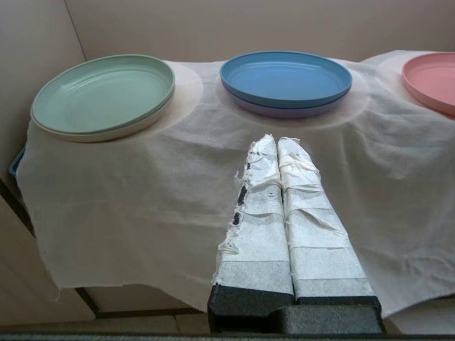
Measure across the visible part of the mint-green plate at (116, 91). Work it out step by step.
Real span ~ 19.3 cm
Endpoints: (31, 111), (174, 78)
Span in the image = sqrt((174 - 31)**2 + (111 - 78)**2) = 147 px
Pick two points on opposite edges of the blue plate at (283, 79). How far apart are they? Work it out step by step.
Real span ~ 19.3 cm
Endpoints: (221, 79), (351, 79)
Span in the image = 351 - 221 = 130 px
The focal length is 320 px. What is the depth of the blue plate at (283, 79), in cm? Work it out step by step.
Distance = focal length * real span / span in the image = 320 * 19.3 / 130 = 47.5 cm
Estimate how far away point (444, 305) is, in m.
0.728
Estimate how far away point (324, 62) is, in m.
0.535
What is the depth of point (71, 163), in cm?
40.3
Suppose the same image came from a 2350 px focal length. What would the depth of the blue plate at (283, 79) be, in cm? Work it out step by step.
Distance = focal length * real span / span in the image = 2350 * 19.3 / 130 = 348.9 cm
